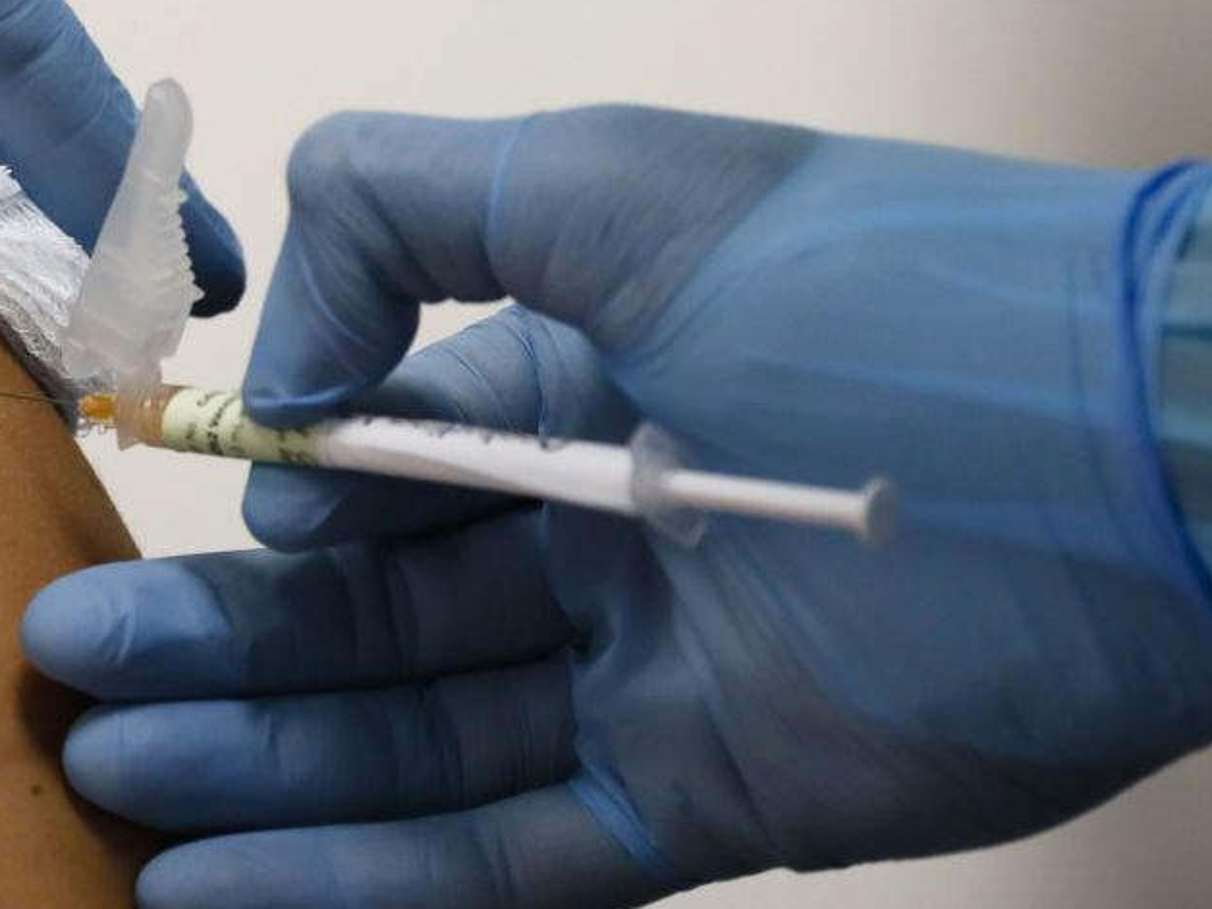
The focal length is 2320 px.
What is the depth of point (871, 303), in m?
0.30
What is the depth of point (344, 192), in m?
0.33
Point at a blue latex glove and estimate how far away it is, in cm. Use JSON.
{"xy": [618, 632], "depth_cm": 34.4}
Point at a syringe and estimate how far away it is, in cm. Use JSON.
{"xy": [390, 446], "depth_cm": 31.1}
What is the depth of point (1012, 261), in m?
0.29
